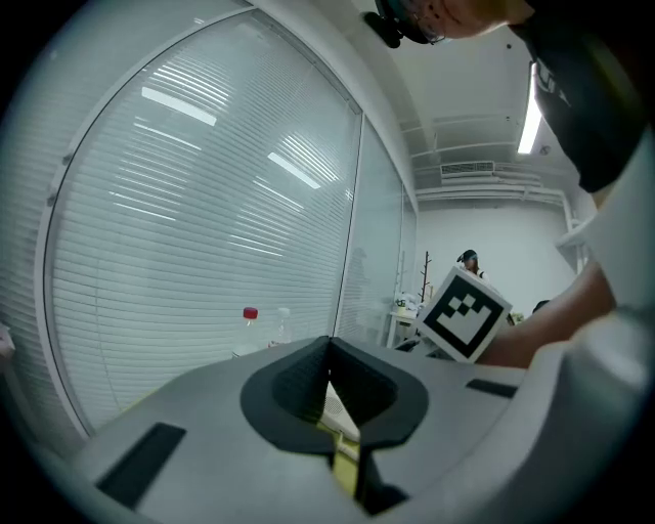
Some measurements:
please estimate depth for pixel <238, 274>
I need it in centimetres.
Answer:
46 cm
What is the distance between the camera and pixel <217, 241>, in centimetres?
Answer:
40 cm
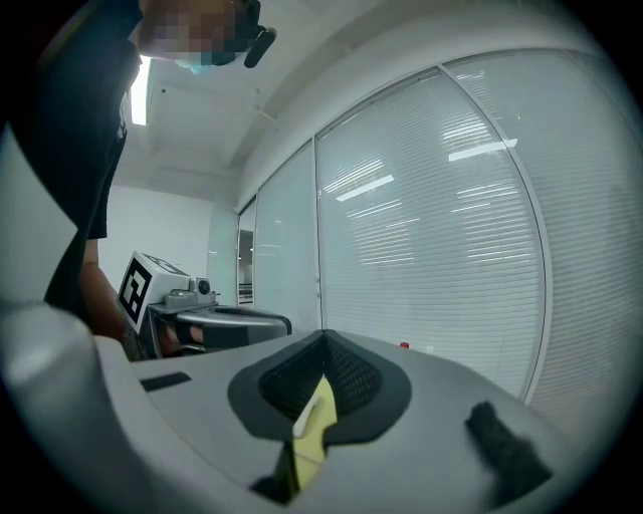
please estimate depth for pixel <404, 174>
I need it in centimetres.
Answer:
65 cm
What is the distance between the camera and pixel <284, 239>, in centimetres?
Answer:
131 cm
